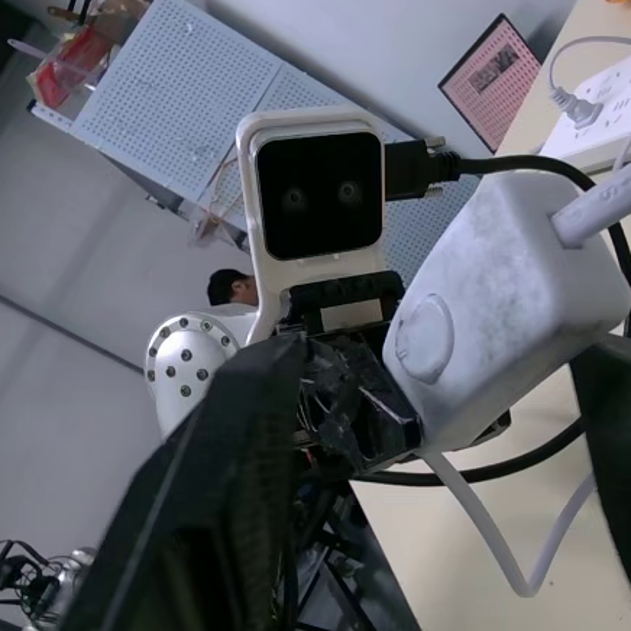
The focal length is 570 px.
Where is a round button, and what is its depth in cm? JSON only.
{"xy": [427, 337], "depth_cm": 9.4}
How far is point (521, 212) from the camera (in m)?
0.08
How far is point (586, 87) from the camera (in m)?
0.52
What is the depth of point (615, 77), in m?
0.47
